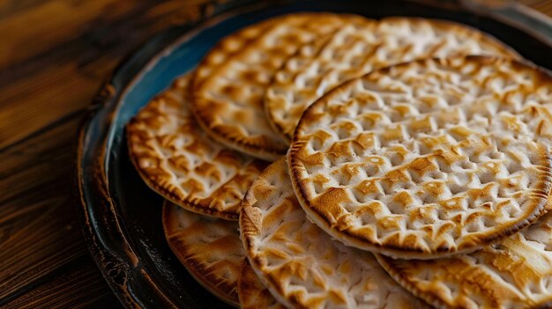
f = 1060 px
What is the real-world size of the matzah cracker @ [365, 58] at its longest in centimeters? Roughly is fine. Reply in plain English.
Answer: My estimate is 8 cm.
